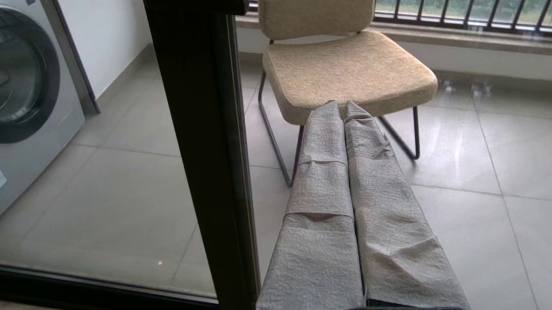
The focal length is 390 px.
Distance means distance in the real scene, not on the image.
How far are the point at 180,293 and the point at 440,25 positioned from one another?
175.6cm

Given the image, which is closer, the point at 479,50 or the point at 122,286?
the point at 122,286

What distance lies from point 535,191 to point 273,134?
1126 mm

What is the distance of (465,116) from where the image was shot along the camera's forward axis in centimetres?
184.9

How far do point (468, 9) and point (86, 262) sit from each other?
2.017 meters

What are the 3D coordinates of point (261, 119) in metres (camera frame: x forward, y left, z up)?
(1.904, 0.065, 0.169)

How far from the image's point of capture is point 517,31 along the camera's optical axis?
1.922 m

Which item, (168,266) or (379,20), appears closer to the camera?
(168,266)

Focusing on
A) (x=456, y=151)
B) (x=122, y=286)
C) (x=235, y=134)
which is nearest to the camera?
(x=235, y=134)

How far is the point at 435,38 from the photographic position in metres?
1.931

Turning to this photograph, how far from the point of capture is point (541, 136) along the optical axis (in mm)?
1734

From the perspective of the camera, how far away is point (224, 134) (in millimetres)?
586

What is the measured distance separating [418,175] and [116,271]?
1177mm

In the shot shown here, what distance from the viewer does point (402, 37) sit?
196.3 cm

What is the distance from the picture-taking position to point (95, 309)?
1.235 meters

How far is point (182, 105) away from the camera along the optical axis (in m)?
0.560

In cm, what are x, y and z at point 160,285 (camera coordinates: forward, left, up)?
(128.5, 35.8, -41.1)
